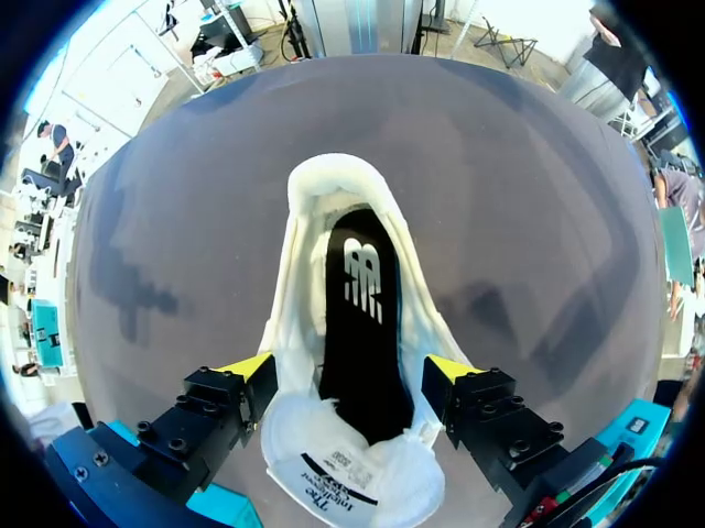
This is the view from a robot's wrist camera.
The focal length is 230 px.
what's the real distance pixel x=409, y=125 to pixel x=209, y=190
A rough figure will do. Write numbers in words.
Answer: two hundred forty-four millimetres
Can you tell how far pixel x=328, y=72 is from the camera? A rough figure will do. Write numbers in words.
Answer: two hundred forty-two millimetres
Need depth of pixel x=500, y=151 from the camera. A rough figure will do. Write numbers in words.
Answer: two hundred six millimetres
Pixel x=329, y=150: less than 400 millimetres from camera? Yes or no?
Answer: yes
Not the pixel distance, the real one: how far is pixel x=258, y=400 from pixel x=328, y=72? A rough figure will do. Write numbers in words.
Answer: three hundred seventy-three millimetres
